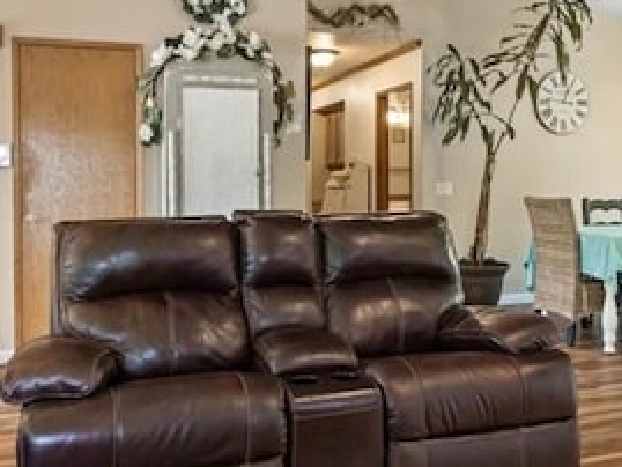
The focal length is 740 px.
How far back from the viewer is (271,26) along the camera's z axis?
5.07 m

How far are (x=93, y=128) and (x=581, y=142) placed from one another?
4559mm

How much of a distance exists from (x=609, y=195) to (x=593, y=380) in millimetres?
3359

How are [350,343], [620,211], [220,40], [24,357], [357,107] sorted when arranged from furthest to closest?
[357,107] > [620,211] > [220,40] > [350,343] > [24,357]

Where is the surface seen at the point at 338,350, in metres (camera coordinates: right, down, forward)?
(0.10, 0.39, 2.56)

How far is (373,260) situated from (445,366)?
1.95 feet

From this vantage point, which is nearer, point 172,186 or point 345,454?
point 345,454

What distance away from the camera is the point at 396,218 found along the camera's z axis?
315 cm

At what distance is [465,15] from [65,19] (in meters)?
3.65

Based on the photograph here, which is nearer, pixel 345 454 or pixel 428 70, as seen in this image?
pixel 345 454

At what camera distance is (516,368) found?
103 inches

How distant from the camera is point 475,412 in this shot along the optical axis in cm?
255

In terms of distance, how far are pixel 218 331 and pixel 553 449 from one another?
49.6 inches

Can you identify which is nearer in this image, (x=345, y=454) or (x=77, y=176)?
(x=345, y=454)

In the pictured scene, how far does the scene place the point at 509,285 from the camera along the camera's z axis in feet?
22.9

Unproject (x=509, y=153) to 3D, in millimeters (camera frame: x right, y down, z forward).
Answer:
(1856, -752, 6851)

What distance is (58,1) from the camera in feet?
15.5

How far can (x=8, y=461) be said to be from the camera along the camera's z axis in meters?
3.17

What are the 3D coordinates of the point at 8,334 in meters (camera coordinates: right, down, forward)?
(-1.91, 0.62, 4.81)

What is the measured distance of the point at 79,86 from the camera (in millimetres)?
4795

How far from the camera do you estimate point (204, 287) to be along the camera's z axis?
2824mm

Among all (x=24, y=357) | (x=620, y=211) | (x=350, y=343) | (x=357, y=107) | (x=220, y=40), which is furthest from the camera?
(x=357, y=107)

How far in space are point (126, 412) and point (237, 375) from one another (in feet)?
1.27
